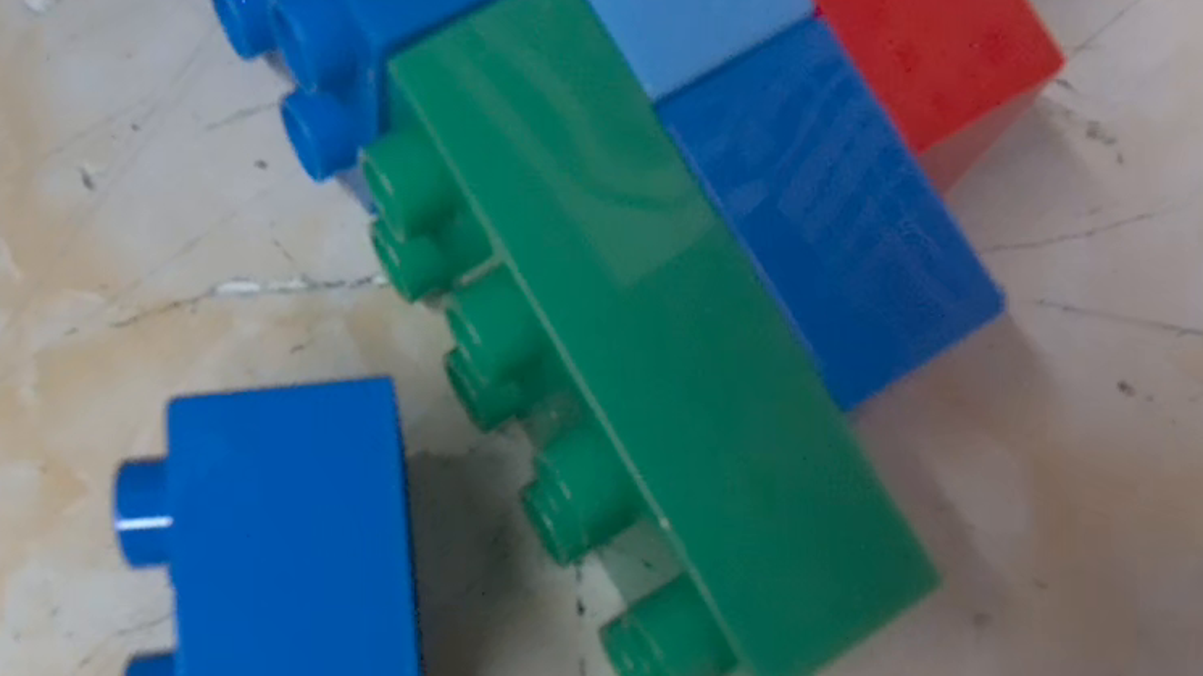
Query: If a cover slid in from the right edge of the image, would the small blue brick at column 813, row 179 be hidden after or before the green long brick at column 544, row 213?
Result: before
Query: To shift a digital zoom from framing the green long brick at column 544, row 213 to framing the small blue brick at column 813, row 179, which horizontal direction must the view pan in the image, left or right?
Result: right
